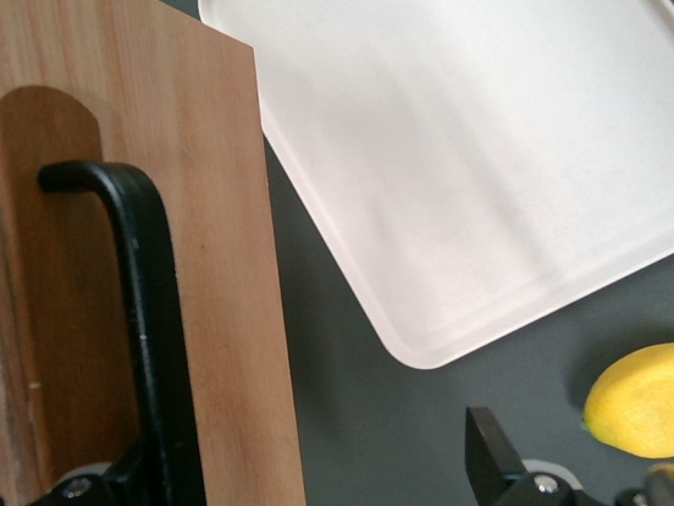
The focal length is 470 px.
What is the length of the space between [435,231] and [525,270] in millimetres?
69

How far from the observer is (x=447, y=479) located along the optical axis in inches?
14.33

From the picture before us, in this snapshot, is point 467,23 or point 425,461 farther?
point 425,461

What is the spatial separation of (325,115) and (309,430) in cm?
27.3

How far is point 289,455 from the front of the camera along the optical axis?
196mm

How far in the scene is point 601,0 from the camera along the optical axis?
0.28 metres

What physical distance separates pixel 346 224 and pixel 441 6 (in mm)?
170

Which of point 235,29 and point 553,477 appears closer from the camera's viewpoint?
point 553,477

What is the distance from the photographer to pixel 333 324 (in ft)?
1.30

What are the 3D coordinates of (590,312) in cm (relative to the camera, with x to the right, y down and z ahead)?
(16.7, 3.9, 30.3)

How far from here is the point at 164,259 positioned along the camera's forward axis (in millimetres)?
122

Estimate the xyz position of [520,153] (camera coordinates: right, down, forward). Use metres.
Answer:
(0.123, -0.067, 0.310)

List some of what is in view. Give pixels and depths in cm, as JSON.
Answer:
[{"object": "handle", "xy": [152, 325], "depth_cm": 11.6}]

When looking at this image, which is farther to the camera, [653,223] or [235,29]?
[235,29]

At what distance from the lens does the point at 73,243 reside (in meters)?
0.13

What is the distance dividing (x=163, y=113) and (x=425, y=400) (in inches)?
11.33

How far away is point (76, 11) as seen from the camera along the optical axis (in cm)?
14.5

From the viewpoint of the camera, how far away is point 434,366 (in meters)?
0.35
